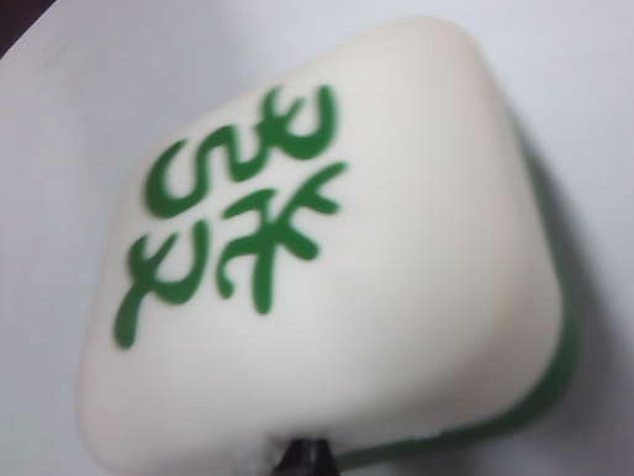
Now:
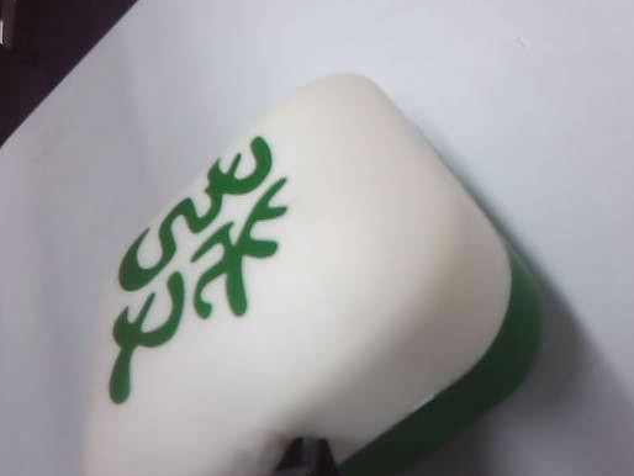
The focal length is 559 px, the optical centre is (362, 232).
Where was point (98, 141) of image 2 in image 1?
[103, 53]
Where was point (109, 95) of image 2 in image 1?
[115, 5]
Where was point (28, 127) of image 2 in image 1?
[29, 39]
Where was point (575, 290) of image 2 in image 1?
[613, 214]
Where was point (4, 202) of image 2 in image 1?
[3, 117]
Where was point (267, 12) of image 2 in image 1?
out of view
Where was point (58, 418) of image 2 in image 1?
[62, 334]
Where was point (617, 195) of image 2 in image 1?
out of view
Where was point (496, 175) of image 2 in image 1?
[535, 94]
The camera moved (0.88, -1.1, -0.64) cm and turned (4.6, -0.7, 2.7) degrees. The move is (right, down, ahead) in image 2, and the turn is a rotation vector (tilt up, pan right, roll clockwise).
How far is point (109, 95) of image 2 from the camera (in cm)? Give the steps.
Same point in image 1: (115, 5)
Lens distortion: small
With the camera's turn undone = (115, 5) rotated by (-4.6, 0.7, -2.7) degrees = (121, 68)
Shift in y = 68 − 95 = -27 px
Pixels from centre = 68 − 232 = -164 px
Depth = (focal length × move down − pixels from centre × move ahead) / shift = (559 × (-1.1) − (-164) × (-0.64)) / (-27) = (-614.9 − 104.96) / (-27) = -719.86 / (-27) = 26.7 cm
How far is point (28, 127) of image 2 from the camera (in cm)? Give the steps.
Same point in image 1: (29, 39)
Lens distortion: small
With the camera's turn undone = (29, 39) rotated by (-4.6, 0.7, -2.7) degrees = (38, 104)
Shift in y = 104 − 127 = -23 px
Pixels from centre = 104 − 232 = -128 px
Depth = (focal length × move down − pixels from centre × move ahead) / shift = (559 × (-1.1) − (-128) × (-0.64)) / (-23) = (-614.9 − 81.92) / (-23) = -696.82 / (-23) = 30.3 cm
